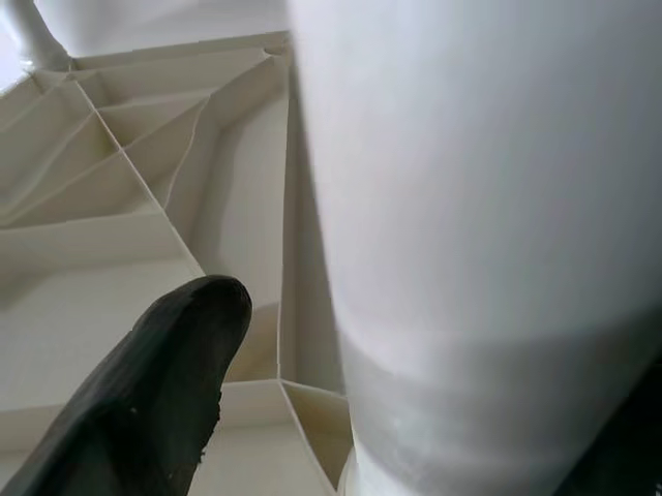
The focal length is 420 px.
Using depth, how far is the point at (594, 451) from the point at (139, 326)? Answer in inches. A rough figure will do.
3 inches

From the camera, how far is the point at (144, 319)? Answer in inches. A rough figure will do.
3 inches

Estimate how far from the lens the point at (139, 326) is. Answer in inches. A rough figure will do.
3 inches

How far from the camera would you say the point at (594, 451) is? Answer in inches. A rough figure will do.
2 inches

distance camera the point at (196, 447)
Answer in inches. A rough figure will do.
3 inches

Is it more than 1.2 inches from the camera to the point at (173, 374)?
yes

